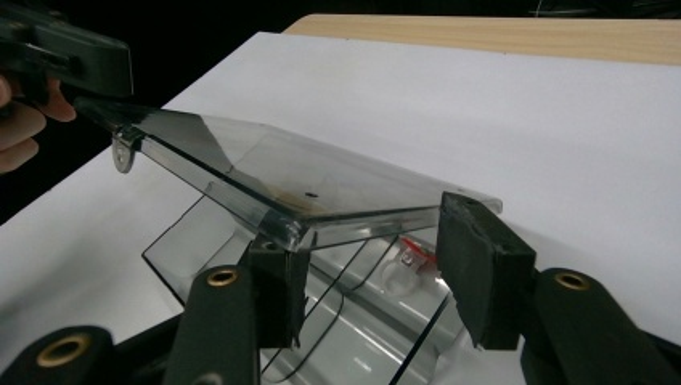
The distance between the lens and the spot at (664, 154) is 19.7 cm.
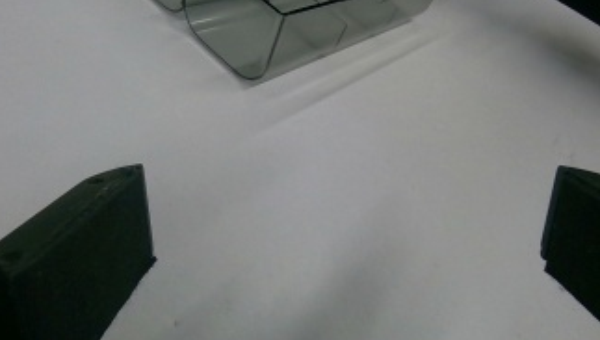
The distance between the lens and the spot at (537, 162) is 25.0 cm.
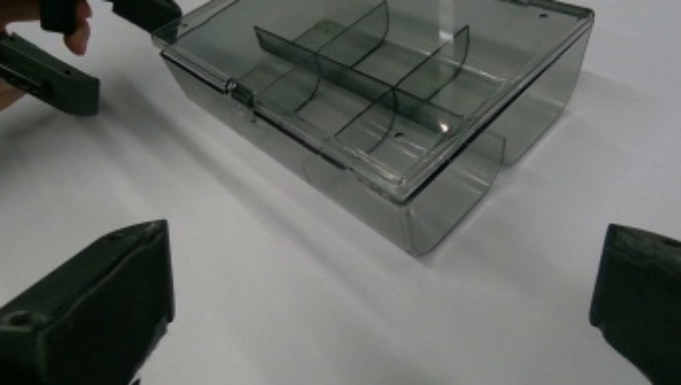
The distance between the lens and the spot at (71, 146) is 29.3 cm.
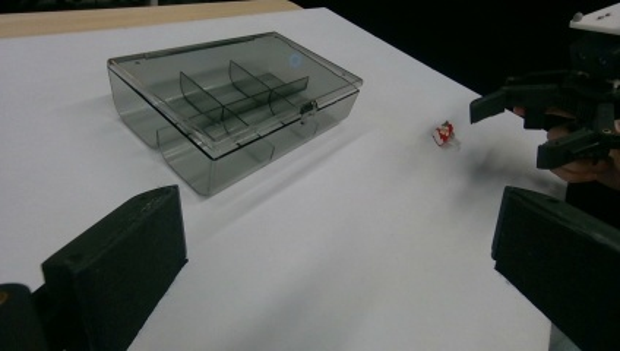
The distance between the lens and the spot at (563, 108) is 30.5 cm.
